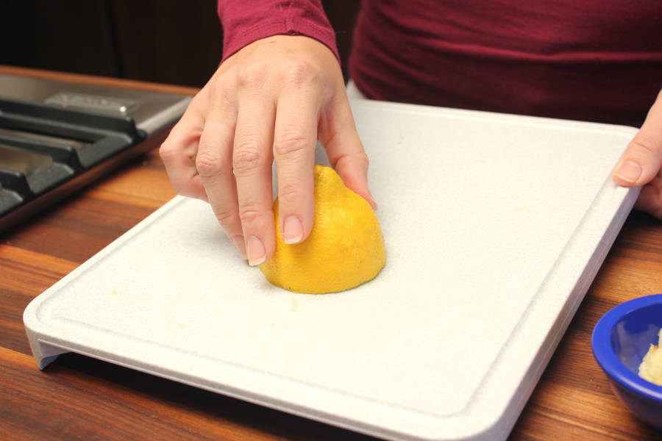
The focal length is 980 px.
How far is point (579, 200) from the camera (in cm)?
51.8
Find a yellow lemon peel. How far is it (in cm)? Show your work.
Pixel: (330, 243)
Edges: (293, 290), (364, 199)
Span in pixels = √((364 − 293)² + (290 − 199)²) = 115 px
Actual span ≈ 5.6 cm
Distance from the camera = focal length × actual span / span in pixels = 980 × 5.6 / 115 = 47.7 cm
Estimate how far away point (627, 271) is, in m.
0.487
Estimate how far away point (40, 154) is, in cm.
61.4
